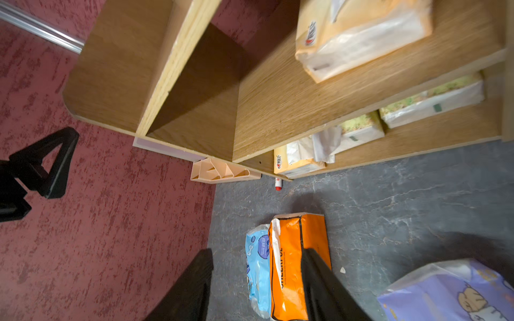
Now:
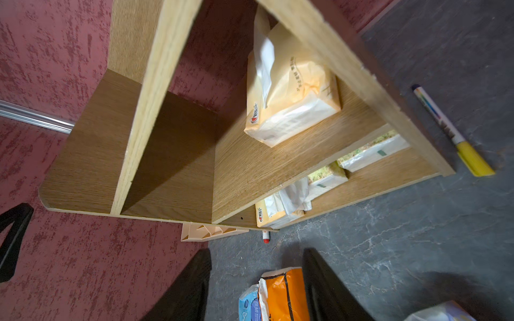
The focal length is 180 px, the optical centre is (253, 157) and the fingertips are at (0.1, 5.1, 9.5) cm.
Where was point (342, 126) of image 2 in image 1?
[429, 54]
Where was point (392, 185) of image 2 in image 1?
[437, 145]
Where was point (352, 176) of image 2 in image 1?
[389, 133]
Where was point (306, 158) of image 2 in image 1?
[365, 94]
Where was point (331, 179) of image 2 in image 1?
[367, 132]
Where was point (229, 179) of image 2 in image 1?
[256, 119]
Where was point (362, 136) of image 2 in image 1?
[457, 67]
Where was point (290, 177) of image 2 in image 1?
[339, 115]
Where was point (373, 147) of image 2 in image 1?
[431, 100]
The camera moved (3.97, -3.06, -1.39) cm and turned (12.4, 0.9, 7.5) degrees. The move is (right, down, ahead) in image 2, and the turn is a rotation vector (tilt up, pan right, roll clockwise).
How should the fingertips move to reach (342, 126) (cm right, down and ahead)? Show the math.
Same point in image 1: (429, 54)
Lens distortion: small
With the camera's turn undone = (429, 54) rotated by (-12.4, -0.9, -7.5) degrees = (396, 83)
Shift in x = 396 - 342 = 54 px
Pixels from centre = 396 - 253 = 143 px
Depth = (focal length * move right - pixels from centre * move ahead) / shift = (180 * 3.97 - 143 * (-1.39)) / 54 = (714.6 - (-198.77)) / 54 = 913.37 / 54 = 16.9 cm
Right of the camera ≈ 8.4 cm
Down from the camera ≈ -2.7 cm
From the fingertips = (right, down, depth) - fingertips = (8.4, -2.7, 16.9) - (0.1, 5.1, 9.5) = (8.3, -7.8, 7.4) cm
Would closing now pinch that exact spot? no
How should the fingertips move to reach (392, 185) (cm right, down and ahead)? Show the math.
Same point in image 1: (437, 145)
Lens distortion: small
With the camera's turn undone = (437, 145) rotated by (-12.4, -0.9, -7.5) degrees = (430, 161)
Shift in x = 430 - 392 = 38 px
Pixels from centre = 430 - 253 = 177 px
Depth = (focal length * move right - pixels from centre * move ahead) / shift = (180 * 3.97 - 177 * (-1.39)) / 38 = (714.6 - (-246.03)) / 38 = 960.63 / 38 = 25.3 cm
Right of the camera ≈ 19.6 cm
Down from the camera ≈ 3.7 cm
From the fingertips = (right, down, depth) - fingertips = (19.6, 3.7, 25.3) - (0.1, 5.1, 9.5) = (19.5, -1.4, 15.8) cm
Would closing now pinch that exact spot? no
